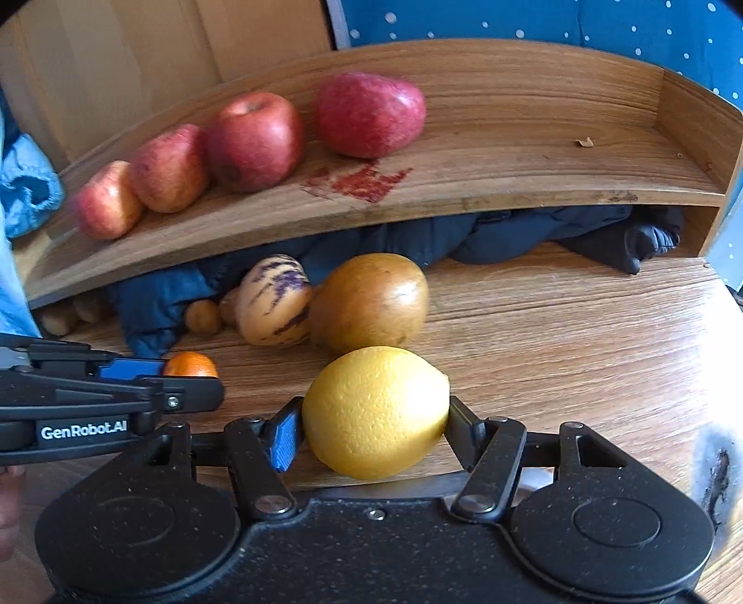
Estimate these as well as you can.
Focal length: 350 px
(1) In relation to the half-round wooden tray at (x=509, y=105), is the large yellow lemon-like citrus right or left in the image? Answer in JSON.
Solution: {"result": "left"}
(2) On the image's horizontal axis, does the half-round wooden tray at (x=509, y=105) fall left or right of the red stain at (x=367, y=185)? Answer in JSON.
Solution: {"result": "right"}
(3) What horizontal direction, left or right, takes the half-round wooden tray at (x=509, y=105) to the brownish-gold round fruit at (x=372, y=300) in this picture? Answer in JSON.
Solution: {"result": "left"}
